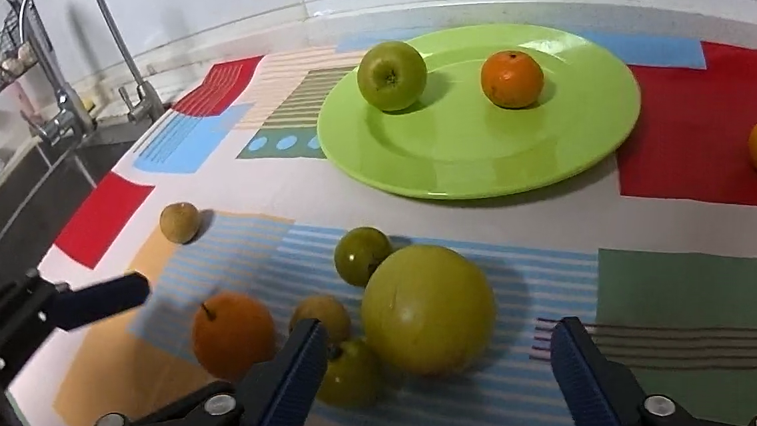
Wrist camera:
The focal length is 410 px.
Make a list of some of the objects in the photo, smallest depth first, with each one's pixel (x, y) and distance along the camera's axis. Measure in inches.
large yellow-green fruit: [426, 310]; 5.1 in
small green fruit: [352, 378]; 5.3 in
orange fruit: [232, 332]; 5.8 in
small brown fruit: [328, 310]; 6.3 in
small green fruit: [358, 253]; 7.0 in
small brown fruit: [180, 223]; 8.9 in
orange fruit: [512, 79]; 9.8 in
green plate: [453, 143]; 9.8 in
small green fruit: [392, 76]; 10.4 in

